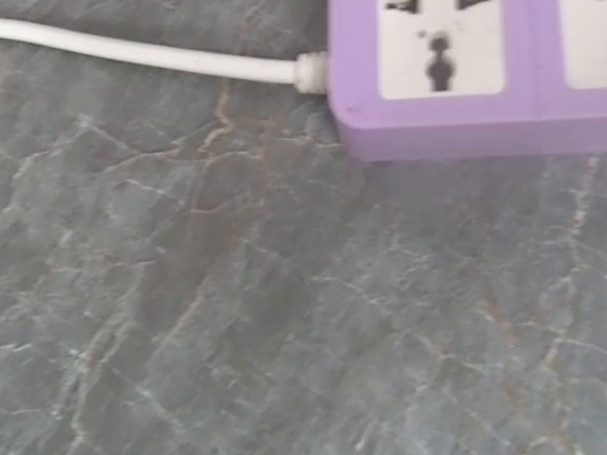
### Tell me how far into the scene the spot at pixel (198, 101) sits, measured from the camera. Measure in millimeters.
200 mm or so.

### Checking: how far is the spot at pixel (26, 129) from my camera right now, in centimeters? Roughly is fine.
It's 21 cm away.

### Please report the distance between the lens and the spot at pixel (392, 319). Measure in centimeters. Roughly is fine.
The camera is 18 cm from the spot at pixel (392, 319).

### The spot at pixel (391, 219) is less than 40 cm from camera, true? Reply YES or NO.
YES

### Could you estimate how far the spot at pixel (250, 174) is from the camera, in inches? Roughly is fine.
8 in from the camera.

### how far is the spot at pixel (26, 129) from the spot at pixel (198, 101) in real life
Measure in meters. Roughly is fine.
They're about 0.07 m apart.

